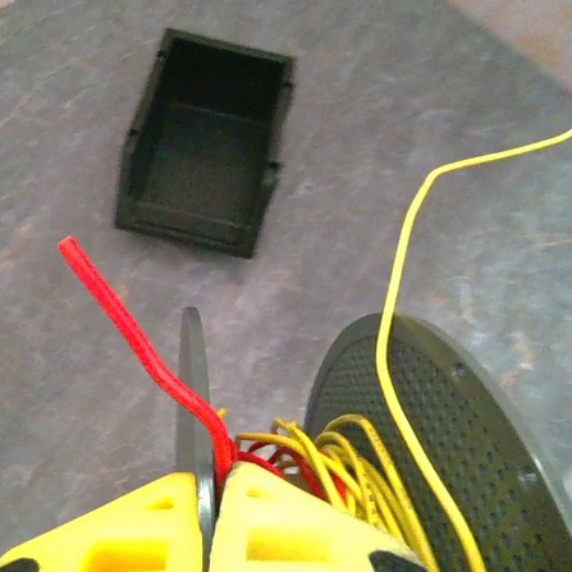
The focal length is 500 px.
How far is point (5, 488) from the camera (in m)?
0.360
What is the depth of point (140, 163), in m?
0.423
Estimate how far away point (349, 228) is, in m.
0.477
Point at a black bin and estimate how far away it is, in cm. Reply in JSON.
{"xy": [198, 163], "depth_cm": 48.2}
